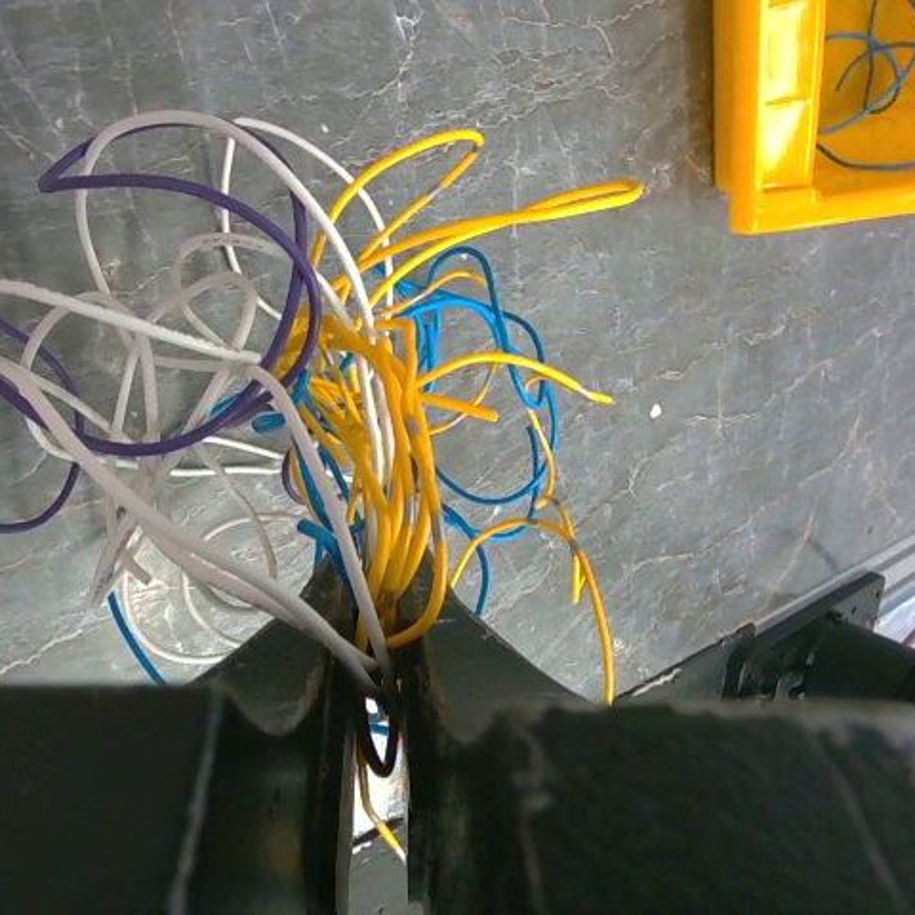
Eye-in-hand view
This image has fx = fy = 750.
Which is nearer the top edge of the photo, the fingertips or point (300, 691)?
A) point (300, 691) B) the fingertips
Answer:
B
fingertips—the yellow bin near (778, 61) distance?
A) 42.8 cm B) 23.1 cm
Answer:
B
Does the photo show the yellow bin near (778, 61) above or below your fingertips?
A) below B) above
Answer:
B
